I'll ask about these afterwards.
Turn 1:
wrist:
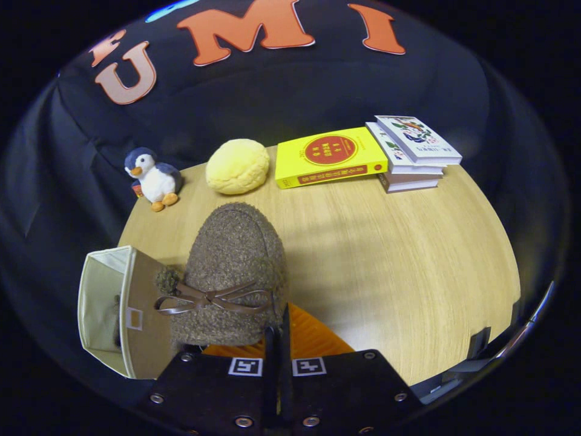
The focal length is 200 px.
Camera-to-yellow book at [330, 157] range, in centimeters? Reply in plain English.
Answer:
The yellow book at [330, 157] has a depth from the camera of 47 cm.
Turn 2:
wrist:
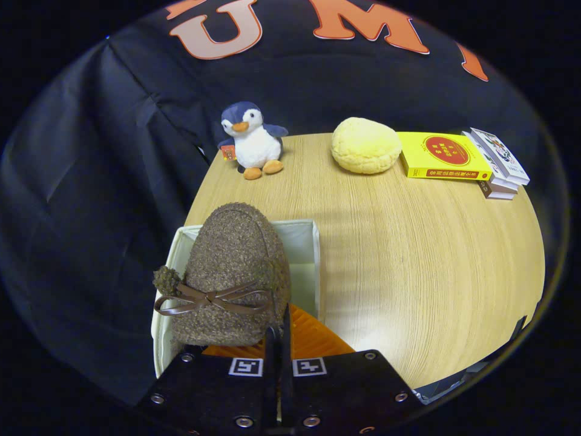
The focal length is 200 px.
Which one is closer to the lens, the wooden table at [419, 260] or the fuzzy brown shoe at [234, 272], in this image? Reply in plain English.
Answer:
From the camera's viewpoint, the closer of the wooden table at [419, 260] and the fuzzy brown shoe at [234, 272] is the fuzzy brown shoe.
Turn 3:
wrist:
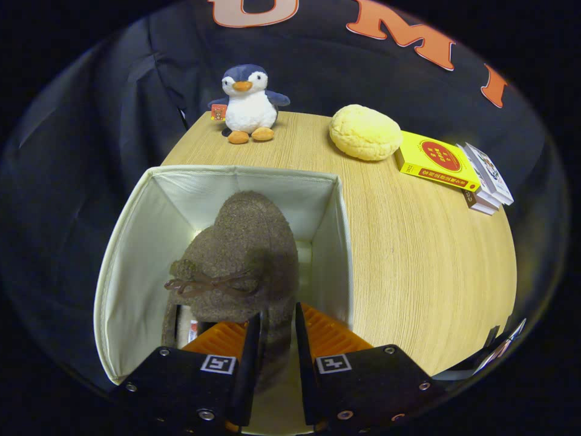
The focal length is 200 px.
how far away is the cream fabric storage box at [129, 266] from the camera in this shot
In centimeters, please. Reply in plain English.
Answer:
Seen from the camera, the cream fabric storage box at [129, 266] lies at a depth of 14 cm.
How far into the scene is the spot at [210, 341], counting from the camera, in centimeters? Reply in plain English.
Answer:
The depth of the spot at [210, 341] is 8 cm.
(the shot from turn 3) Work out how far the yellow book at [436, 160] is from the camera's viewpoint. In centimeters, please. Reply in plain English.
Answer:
From where the picture was taken, the yellow book at [436, 160] is about 41 cm away.
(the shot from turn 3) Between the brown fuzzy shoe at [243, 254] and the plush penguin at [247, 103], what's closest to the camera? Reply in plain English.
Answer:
The nearer to the camera, of the brown fuzzy shoe at [243, 254] and the plush penguin at [247, 103], is the brown fuzzy shoe.
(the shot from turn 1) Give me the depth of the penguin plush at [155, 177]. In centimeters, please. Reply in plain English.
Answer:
Relative to the camera, the penguin plush at [155, 177] sits at a depth of 50 cm.
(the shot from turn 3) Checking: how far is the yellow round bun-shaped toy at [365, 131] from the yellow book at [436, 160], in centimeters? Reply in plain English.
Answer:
Measured in 3D, the distance from the yellow round bun-shaped toy at [365, 131] to the yellow book at [436, 160] is 25 cm.
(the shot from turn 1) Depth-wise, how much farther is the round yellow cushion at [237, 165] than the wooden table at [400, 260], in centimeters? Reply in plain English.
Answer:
Relative to the wooden table at [400, 260], the round yellow cushion at [237, 165] is further back by 11 cm.
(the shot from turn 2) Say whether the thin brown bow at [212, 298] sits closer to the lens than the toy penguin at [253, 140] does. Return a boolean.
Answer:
True
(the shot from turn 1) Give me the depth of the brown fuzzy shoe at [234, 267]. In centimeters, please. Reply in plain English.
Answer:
The distance between the camera and the brown fuzzy shoe at [234, 267] comes out to 12 cm.
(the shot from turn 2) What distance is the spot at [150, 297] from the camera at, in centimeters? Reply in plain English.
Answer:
The spot at [150, 297] is at a depth of 61 cm.
